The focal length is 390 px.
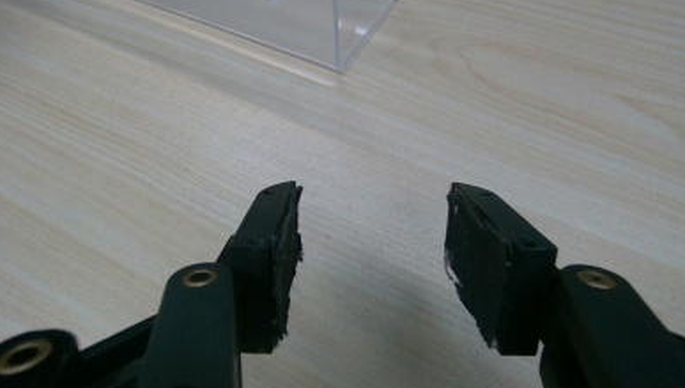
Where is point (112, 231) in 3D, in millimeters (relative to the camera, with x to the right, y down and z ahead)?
(-85, 14, 142)

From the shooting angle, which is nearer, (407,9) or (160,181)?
(160,181)

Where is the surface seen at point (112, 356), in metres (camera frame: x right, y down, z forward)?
(-0.035, 0.025, 0.059)

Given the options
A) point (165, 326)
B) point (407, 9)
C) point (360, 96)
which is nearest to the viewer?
point (165, 326)

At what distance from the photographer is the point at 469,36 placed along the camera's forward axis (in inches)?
7.33

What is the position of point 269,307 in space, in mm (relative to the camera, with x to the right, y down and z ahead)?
(-14, 21, 72)

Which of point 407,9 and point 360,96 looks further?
point 407,9

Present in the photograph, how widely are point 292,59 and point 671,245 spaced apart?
168 millimetres

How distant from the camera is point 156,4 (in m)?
0.20

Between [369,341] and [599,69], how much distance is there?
15.8 centimetres

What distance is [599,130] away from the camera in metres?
0.16

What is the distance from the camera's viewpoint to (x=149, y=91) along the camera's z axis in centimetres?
17.4

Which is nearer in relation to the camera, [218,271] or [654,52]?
[218,271]

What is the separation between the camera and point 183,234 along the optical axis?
140mm

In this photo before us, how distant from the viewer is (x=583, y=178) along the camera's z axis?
148 mm

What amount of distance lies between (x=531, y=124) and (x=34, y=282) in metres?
0.20

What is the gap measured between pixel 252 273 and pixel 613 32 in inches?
8.25

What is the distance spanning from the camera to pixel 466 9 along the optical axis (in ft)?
0.64

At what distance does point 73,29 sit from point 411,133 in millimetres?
183

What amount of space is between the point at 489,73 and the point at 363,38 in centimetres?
6.2

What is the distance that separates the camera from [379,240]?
0.14 metres

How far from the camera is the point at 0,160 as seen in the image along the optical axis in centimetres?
15.7

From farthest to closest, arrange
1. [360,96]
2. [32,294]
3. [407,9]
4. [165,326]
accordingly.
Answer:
[407,9], [360,96], [32,294], [165,326]
